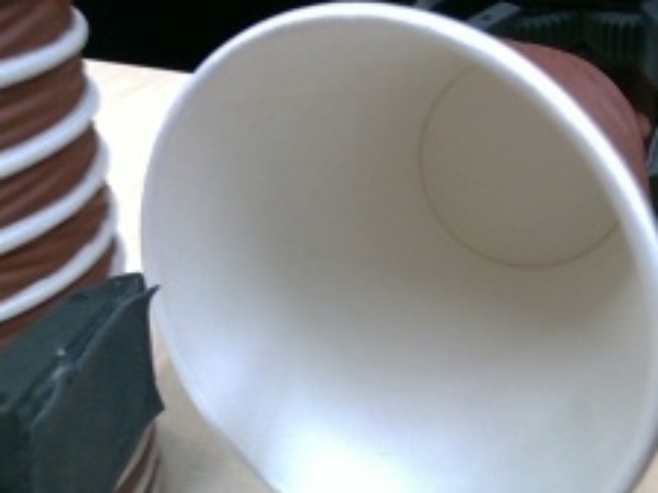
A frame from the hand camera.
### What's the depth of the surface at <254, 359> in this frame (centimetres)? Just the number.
12.4

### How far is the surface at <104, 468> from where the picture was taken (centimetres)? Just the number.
8.2

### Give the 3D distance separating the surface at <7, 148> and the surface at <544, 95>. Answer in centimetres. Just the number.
9.7

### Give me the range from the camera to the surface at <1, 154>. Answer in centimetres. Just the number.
11.8

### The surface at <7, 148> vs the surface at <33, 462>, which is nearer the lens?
surface at <33, 462>

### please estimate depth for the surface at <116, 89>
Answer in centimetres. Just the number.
53.4

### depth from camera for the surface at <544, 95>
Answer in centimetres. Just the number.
7.2

